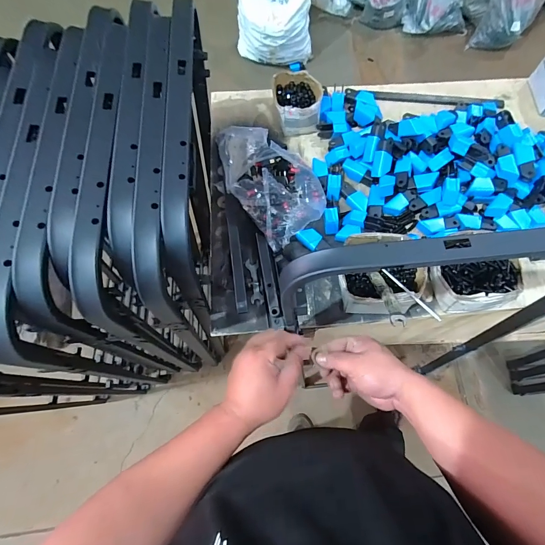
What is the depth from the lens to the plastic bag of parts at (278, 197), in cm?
64.9
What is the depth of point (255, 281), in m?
0.658
